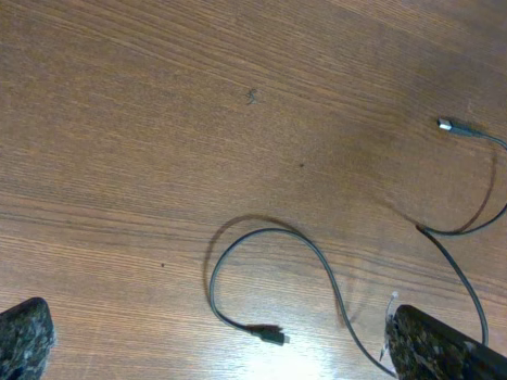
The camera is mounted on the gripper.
How far left or right, up or down, and forward or back must the fingertips move to reach the small plug at (267, 331)?
Right by 4.0 centimeters; down by 21.4 centimeters; forward by 19.5 centimeters
